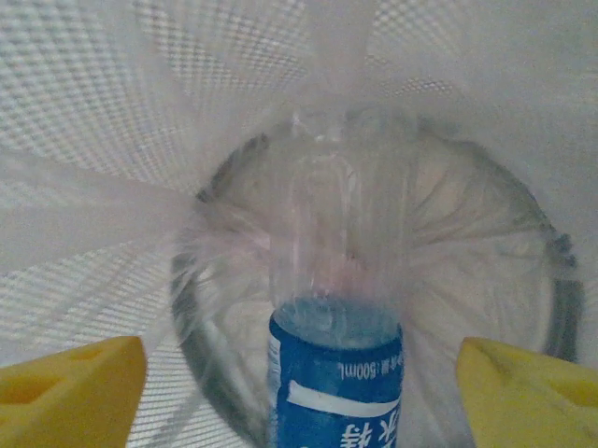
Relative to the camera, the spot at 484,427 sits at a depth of 0.083 m.
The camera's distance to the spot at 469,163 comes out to 0.186 m.
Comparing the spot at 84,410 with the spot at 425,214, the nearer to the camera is the spot at 84,410.
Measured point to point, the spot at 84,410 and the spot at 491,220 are 0.185 m apart.
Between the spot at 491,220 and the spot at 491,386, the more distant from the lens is the spot at 491,220.
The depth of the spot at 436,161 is 0.190 m.
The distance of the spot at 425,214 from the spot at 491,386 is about 0.123 m.
